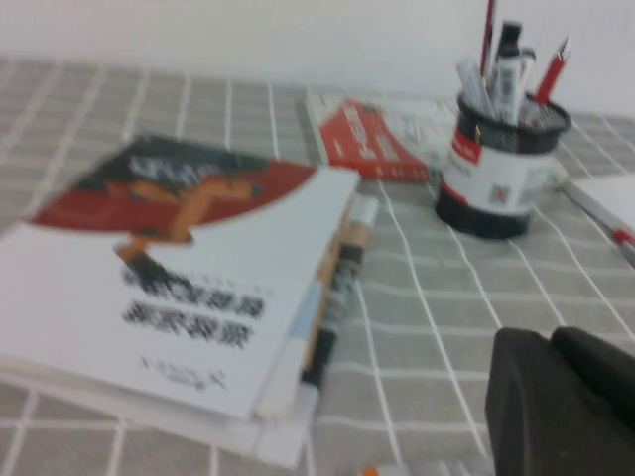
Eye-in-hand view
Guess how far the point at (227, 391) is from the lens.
About 0.316 m
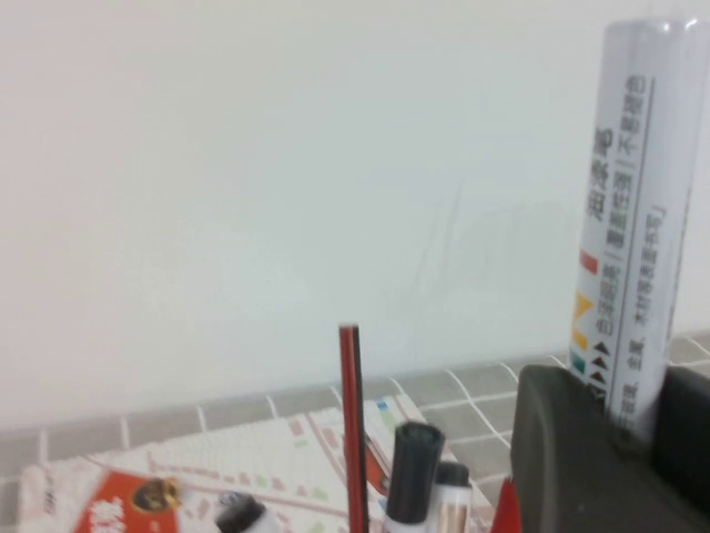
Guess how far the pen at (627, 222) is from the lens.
About 0.109 m
